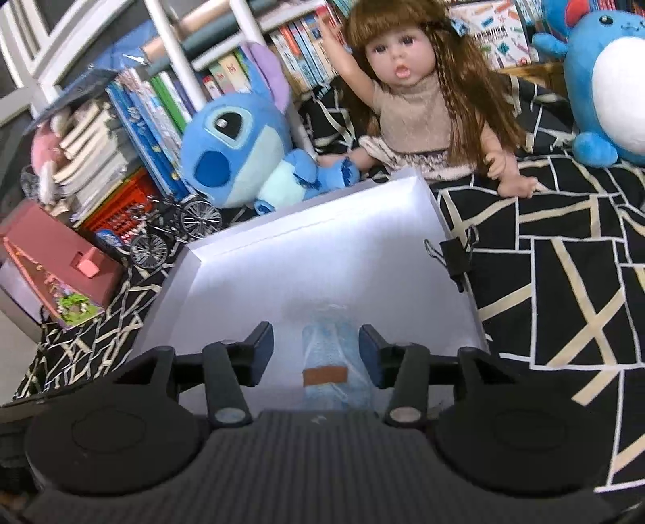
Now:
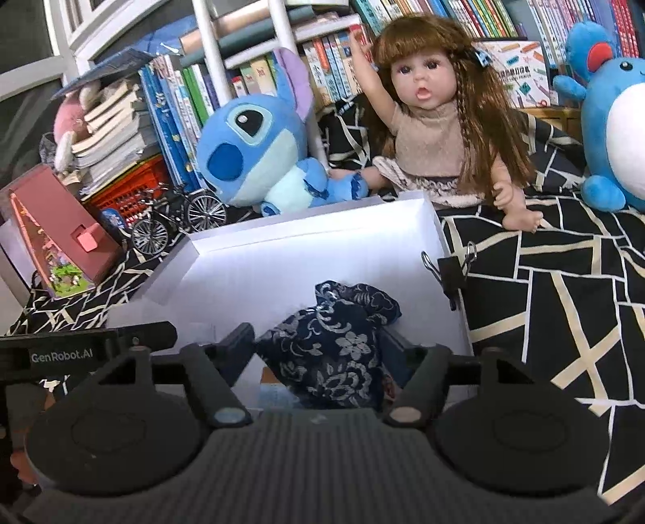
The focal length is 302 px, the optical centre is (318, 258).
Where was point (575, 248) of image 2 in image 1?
[573, 211]
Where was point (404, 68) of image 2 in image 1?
[379, 47]
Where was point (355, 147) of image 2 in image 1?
[339, 129]
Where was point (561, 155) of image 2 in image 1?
[547, 113]
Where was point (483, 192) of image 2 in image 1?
[474, 162]
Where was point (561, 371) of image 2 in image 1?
[570, 340]
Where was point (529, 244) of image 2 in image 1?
[527, 210]
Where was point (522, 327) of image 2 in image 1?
[529, 299]
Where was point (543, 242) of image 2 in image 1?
[540, 207]
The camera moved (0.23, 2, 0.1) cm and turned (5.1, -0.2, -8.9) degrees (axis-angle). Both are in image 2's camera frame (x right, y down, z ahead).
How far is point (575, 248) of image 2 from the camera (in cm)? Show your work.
In image 1: (573, 211)
Lens distortion: too large to triangulate
Depth ≈ 20.0 cm
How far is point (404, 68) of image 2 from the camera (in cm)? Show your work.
In image 1: (379, 47)
Lens distortion: too large to triangulate
Depth ≈ 24.5 cm
